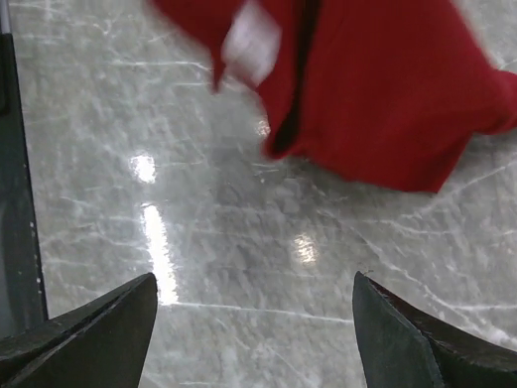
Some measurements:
L/R of the red cloth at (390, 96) w.r.t. gripper	Right
distance camera to the red cloth	31.0 centimeters
